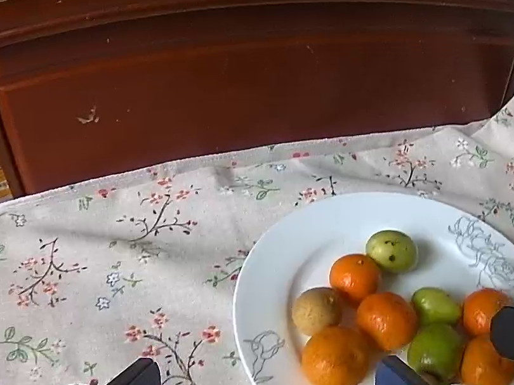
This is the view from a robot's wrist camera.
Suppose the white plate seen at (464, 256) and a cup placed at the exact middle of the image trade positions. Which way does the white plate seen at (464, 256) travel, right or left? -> left
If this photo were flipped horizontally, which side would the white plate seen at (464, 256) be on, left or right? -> left
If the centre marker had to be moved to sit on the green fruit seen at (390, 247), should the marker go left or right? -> right
